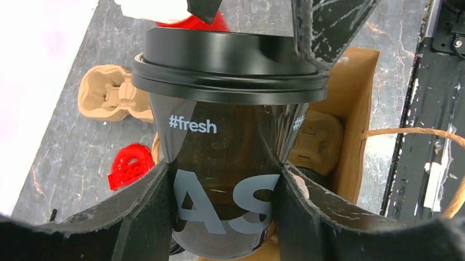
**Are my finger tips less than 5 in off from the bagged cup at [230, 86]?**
Yes.

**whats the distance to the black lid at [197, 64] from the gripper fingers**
0.069 m.

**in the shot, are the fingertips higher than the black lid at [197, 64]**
No.

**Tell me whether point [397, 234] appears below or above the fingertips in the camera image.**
Below.

